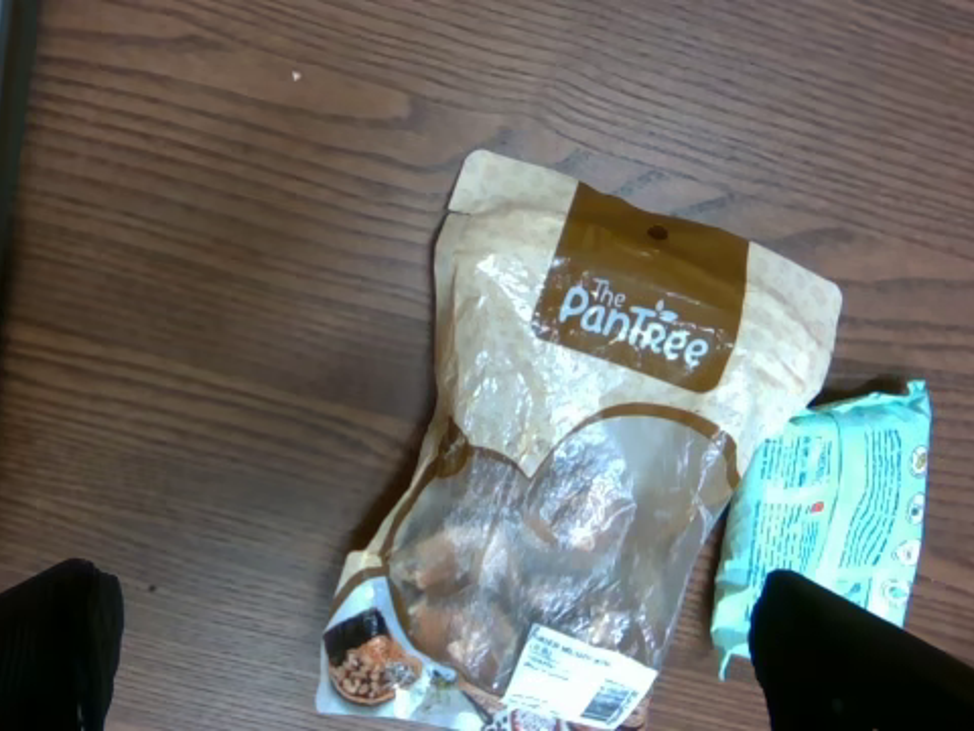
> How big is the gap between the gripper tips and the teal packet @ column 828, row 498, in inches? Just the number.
8.8
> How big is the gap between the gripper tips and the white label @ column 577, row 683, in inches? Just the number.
7.3
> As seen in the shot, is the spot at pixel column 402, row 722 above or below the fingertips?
below
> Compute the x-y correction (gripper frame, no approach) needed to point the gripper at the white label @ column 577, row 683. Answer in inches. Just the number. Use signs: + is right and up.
[2.2, -5.7]
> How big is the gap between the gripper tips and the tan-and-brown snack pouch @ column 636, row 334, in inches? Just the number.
6.4
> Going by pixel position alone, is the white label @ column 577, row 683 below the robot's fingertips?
yes
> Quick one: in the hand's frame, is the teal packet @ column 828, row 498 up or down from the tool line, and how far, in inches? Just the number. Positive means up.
-3.4
